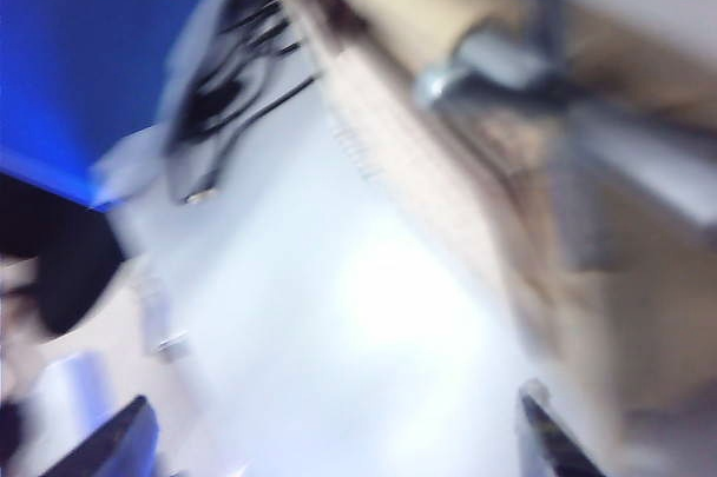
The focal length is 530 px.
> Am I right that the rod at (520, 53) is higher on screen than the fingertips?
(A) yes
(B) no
A
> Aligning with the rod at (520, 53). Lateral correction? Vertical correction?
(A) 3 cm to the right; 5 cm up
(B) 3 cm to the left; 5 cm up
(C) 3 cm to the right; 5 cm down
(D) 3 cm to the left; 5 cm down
A
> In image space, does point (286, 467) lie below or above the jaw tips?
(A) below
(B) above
A
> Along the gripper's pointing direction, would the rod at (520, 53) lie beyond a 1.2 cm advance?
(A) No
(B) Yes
B
